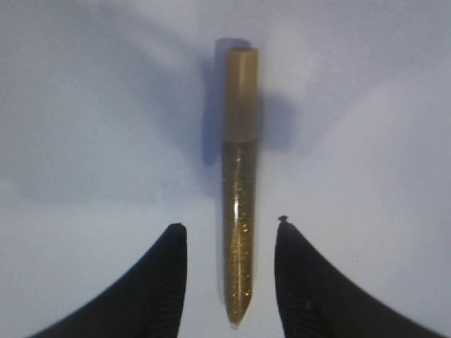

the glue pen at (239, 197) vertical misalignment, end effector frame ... Up 0.007 m.
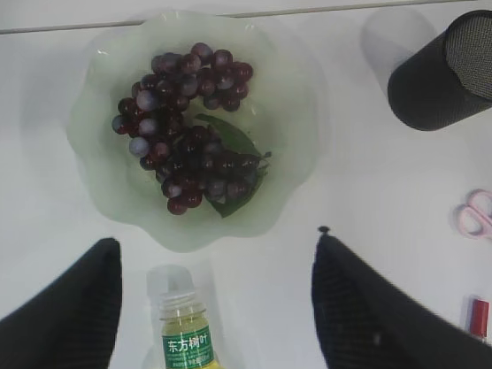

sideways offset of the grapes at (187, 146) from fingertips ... Left 0.023 m.
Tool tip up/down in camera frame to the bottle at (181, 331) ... Down.
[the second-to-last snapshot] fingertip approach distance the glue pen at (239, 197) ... 0.024 m.
